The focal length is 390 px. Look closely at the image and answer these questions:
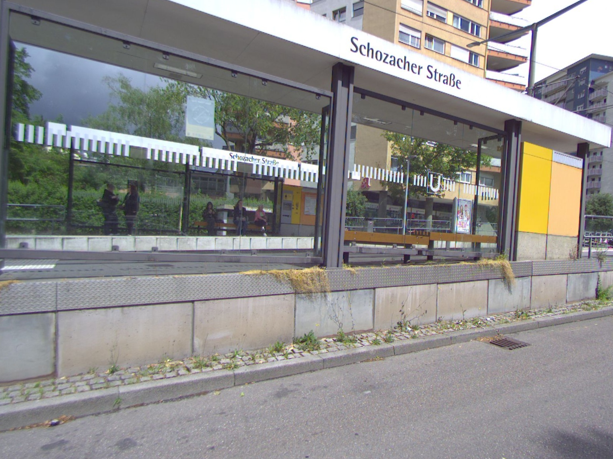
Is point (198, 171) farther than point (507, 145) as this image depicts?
Yes

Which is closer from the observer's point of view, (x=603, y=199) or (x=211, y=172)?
(x=211, y=172)

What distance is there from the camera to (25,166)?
28379mm

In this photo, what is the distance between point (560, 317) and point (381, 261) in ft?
11.1

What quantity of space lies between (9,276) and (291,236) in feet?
35.8

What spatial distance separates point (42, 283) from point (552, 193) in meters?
8.11

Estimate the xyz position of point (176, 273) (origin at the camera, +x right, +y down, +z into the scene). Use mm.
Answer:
(-1335, 438, 4153)

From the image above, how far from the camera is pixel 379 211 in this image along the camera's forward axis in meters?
33.9

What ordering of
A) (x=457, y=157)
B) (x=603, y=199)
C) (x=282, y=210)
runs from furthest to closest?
(x=603, y=199), (x=457, y=157), (x=282, y=210)

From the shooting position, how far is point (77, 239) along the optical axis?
1147 centimetres

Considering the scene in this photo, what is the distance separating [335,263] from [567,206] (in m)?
5.50

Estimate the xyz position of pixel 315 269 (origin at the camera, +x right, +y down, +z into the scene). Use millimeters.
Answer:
(115, 481, 4908)

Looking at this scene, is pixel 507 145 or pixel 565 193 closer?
pixel 507 145

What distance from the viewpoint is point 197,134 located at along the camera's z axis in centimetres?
426

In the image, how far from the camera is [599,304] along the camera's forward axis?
724 centimetres

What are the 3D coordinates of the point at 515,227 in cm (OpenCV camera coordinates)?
(376, -3, 683)

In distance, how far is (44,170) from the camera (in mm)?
30046

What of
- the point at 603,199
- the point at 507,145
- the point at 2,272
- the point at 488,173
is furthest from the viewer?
the point at 603,199

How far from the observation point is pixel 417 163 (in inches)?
1193

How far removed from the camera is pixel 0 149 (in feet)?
13.1

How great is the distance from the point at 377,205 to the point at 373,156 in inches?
162

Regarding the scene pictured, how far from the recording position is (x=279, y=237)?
563 inches

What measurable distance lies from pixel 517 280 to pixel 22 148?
3197cm
